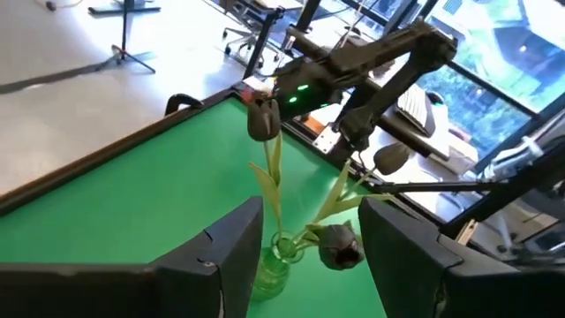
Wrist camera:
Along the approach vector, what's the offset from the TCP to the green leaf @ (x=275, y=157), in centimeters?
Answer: I'd say 22.4 cm.
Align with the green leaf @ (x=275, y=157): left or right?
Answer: Should be left.
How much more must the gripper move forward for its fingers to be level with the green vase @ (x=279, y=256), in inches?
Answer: Looks like 8.8 in.
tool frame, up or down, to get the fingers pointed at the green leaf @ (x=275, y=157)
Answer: In the gripper frame, the vertical direction toward the green leaf @ (x=275, y=157) is down.
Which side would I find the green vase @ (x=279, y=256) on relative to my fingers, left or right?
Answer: I'm going with left.
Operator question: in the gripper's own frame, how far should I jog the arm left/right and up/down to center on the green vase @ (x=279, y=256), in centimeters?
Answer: It's 1.9 cm to the left and 19.7 cm down.
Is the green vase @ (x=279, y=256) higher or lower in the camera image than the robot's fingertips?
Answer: In the camera image, the green vase @ (x=279, y=256) appears lower than the robot's fingertips.
